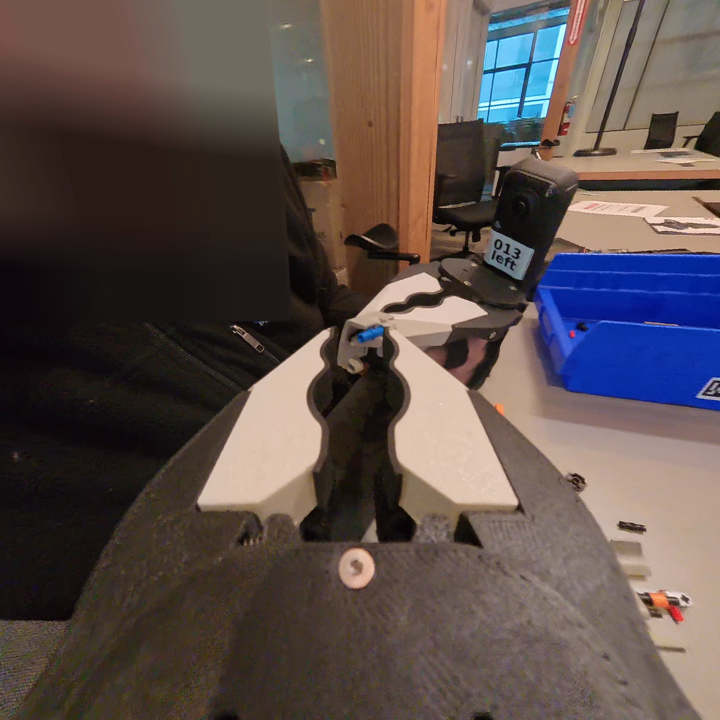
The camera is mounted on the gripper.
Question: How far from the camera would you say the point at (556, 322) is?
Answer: 39.3 cm.

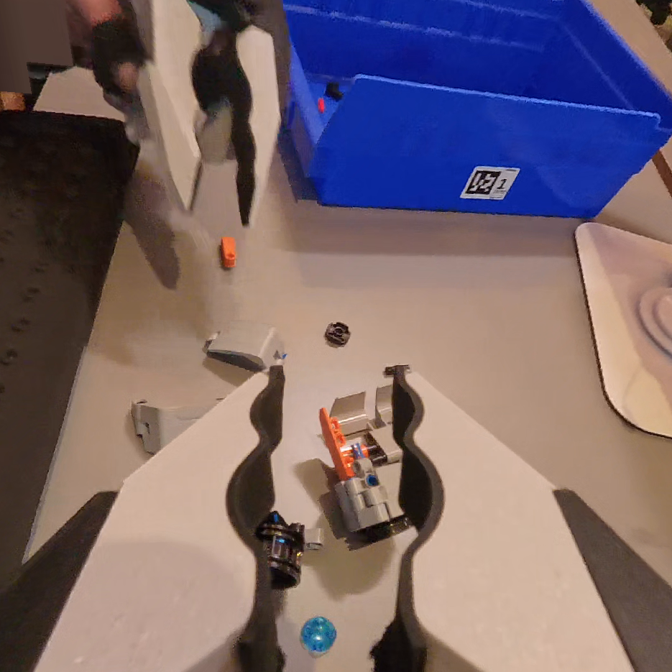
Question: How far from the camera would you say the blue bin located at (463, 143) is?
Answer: 44.3 cm.

